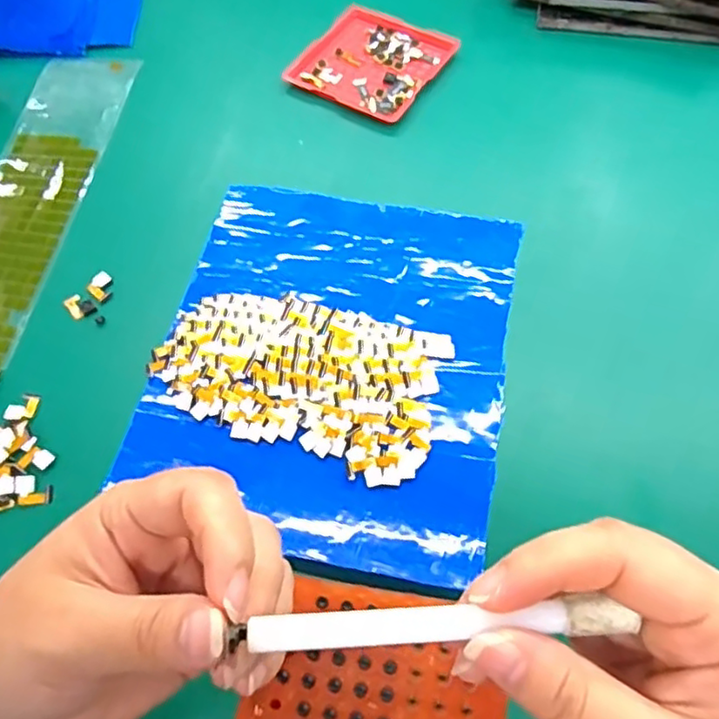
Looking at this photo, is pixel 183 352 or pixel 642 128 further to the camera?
pixel 642 128

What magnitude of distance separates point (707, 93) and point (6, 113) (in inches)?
20.51

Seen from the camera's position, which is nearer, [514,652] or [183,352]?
[514,652]

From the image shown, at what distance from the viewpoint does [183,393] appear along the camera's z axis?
1.151 ft

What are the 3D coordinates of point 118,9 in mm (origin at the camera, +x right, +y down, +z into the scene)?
(-205, -298, 532)

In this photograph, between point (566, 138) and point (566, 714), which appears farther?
point (566, 138)

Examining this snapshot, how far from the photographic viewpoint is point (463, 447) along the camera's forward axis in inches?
13.10

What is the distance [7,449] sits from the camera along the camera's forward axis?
33.6 centimetres

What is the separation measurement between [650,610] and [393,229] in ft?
0.95

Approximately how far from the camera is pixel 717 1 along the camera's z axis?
449mm

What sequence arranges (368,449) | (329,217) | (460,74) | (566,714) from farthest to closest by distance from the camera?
(460,74) > (329,217) > (368,449) > (566,714)

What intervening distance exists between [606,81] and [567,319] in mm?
211

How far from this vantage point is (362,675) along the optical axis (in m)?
0.22

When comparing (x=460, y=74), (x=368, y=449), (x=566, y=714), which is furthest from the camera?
(x=460, y=74)

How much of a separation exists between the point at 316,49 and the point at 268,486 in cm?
34.6

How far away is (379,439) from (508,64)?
1.035 ft

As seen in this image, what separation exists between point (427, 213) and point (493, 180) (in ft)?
0.20

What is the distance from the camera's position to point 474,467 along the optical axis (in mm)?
329

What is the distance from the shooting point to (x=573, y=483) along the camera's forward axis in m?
0.33

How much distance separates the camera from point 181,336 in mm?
367

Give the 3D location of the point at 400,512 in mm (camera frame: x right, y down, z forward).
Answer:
(21, 77, 321)

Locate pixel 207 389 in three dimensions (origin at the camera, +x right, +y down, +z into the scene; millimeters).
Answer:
(-85, 17, 353)

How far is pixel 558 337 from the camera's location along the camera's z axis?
37.3cm
